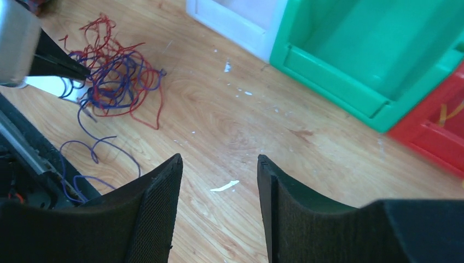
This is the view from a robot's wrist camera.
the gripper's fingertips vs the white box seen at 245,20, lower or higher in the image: lower
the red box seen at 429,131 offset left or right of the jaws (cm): right: 15.1
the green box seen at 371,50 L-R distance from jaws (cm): right: 14.5
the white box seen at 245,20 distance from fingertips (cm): 15.3
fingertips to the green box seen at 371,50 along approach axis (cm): 12.8
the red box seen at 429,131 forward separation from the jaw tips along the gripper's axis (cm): 2.8
